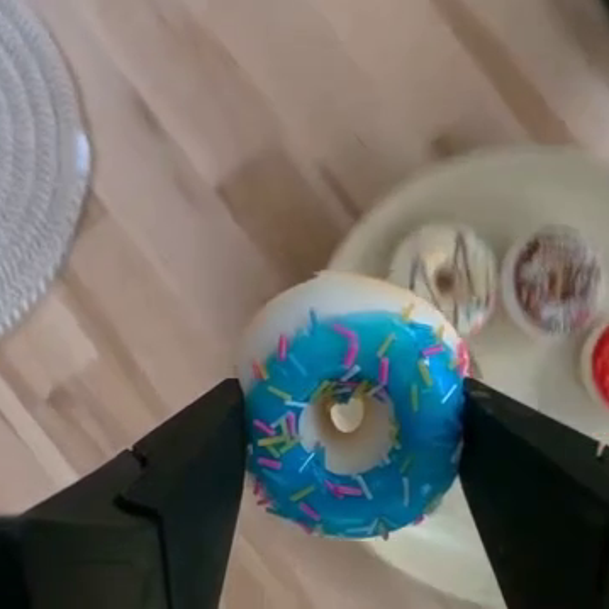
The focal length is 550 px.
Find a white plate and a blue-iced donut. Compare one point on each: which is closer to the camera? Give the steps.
White plate: at (514, 190), depth ≈ 25.0 cm
Blue-iced donut: at (351, 357), depth ≈ 9.5 cm
Comparison: 9.5 < 25.0
Answer: blue-iced donut
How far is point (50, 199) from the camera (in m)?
0.25
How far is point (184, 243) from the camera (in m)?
0.26
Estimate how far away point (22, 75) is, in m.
0.25
